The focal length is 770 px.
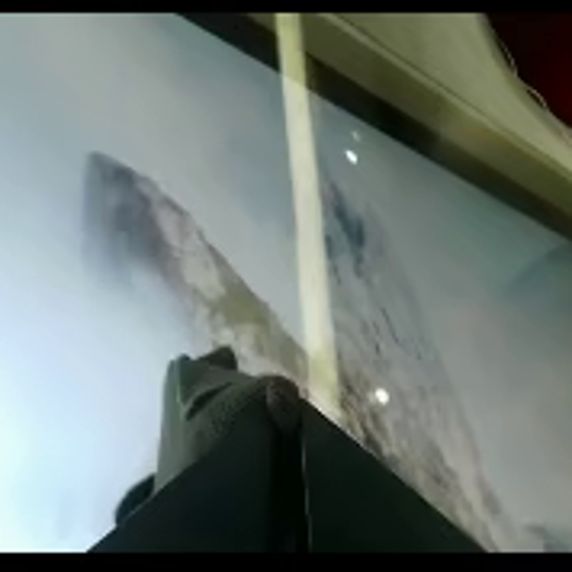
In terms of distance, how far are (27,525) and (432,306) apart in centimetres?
43.0

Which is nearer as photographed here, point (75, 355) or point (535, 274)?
point (75, 355)

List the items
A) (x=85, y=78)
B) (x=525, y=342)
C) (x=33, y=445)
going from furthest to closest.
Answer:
(x=525, y=342), (x=85, y=78), (x=33, y=445)

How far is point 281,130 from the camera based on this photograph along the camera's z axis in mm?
648

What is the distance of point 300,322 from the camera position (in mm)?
557

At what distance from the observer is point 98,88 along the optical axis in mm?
523

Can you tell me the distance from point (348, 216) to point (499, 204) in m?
0.295

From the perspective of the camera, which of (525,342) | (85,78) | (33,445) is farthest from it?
(525,342)

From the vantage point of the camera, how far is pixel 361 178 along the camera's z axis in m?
0.704

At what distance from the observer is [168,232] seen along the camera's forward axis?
0.506 m

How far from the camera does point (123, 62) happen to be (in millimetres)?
552

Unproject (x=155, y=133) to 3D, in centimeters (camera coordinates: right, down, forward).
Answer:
(-9.2, -10.8, 54.2)

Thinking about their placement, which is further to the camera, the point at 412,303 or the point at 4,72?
the point at 412,303

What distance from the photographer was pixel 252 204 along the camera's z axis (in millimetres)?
579

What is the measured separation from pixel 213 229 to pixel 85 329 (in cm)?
14.2

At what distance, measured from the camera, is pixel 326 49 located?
0.753 meters

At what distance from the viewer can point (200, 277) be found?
1.666 feet

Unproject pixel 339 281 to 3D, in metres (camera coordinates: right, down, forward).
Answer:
(0.042, -0.004, 0.611)

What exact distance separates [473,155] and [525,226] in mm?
103

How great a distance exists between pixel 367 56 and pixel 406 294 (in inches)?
10.60

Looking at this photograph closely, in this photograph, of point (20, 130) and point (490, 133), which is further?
point (490, 133)

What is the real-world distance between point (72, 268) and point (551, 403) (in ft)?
1.703

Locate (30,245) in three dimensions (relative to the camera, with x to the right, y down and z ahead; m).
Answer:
(-0.142, -0.022, 0.427)
